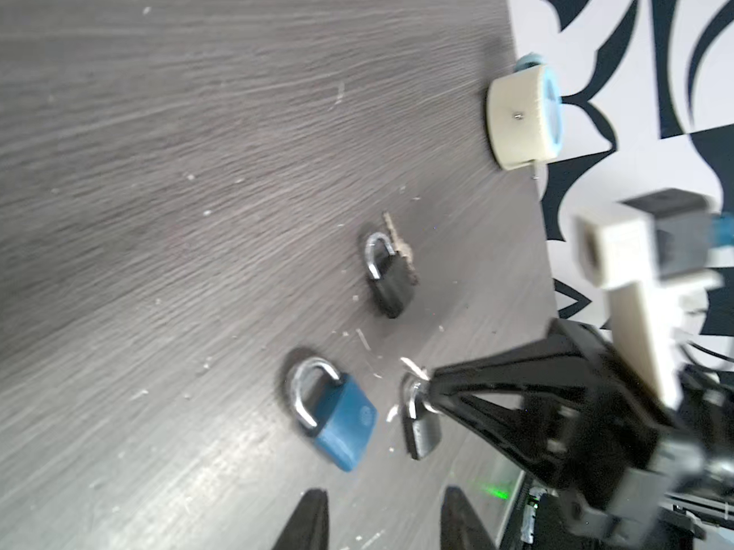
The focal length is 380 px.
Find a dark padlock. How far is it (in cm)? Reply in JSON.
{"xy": [387, 269], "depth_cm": 24.0}
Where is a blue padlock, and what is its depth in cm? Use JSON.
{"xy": [341, 420], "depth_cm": 20.2}
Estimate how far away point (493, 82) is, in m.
0.375
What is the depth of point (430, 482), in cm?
29.4
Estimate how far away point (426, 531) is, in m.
0.288
